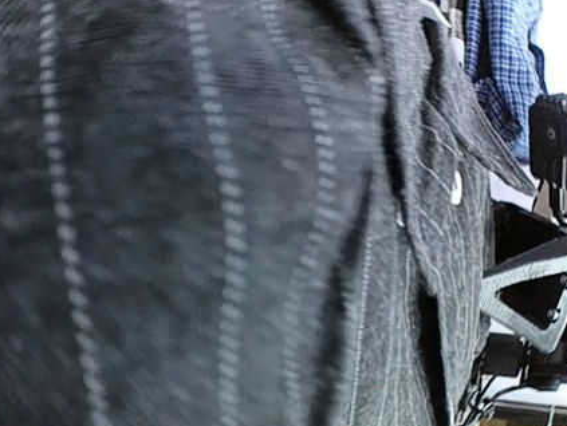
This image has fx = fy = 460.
Prompt: Checking: how far is the spot at pixel column 290, row 288 from my camera right now in centimeters? Use a full sentence.
Response: The distance between the lens and the spot at pixel column 290, row 288 is 6.1cm.

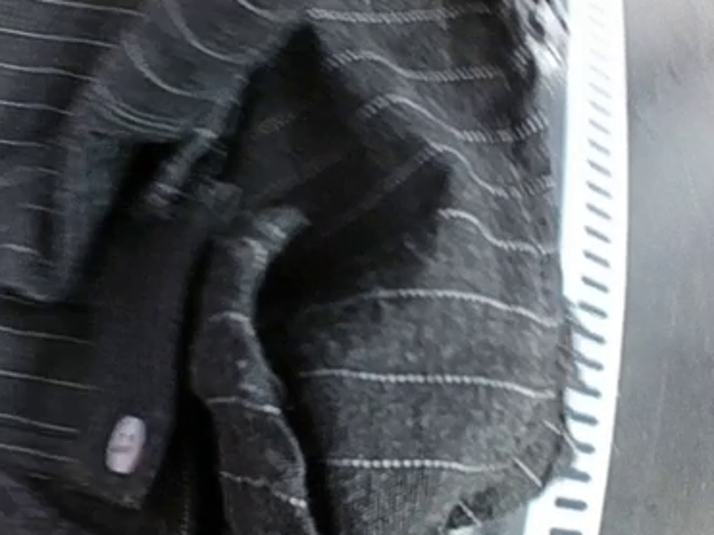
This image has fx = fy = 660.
Prompt: Checking: how far is the spot at pixel column 99, row 507 from my camera right now in centimeters? Use a full sentence.
Response: The distance between the lens and the spot at pixel column 99, row 507 is 14.7cm.

